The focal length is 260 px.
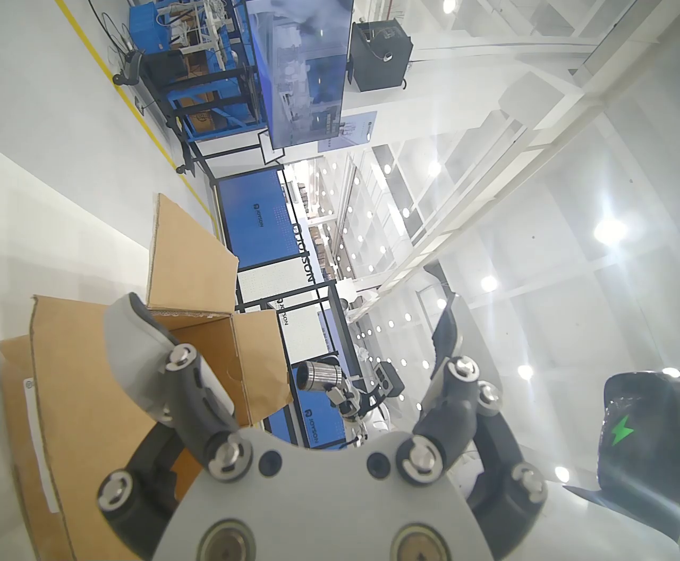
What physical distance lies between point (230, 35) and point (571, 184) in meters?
5.361

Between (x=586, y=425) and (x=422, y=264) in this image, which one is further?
(x=422, y=264)

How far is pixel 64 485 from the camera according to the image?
16.9 cm

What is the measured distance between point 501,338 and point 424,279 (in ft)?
6.980

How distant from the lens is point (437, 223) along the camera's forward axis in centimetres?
523.3

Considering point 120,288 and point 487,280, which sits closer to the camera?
point 120,288

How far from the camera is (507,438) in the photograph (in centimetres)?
7.2

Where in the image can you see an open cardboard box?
[74,382]

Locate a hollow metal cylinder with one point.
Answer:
(319, 377)

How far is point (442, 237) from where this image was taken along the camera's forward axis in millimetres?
5597

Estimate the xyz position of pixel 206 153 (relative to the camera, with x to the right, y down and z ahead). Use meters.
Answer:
(-1.491, -1.658, 3.135)

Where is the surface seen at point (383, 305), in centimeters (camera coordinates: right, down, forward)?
(163.6, 56.0, 707.6)

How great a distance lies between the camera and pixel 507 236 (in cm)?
461.6

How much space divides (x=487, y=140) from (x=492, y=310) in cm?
308.7

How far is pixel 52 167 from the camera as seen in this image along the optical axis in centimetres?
96.6

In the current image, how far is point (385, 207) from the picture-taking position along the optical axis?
5.869 meters

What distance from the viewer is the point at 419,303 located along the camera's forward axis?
6376 mm

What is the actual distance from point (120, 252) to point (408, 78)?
4.123 meters

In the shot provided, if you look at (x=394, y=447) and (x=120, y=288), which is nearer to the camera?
(x=394, y=447)
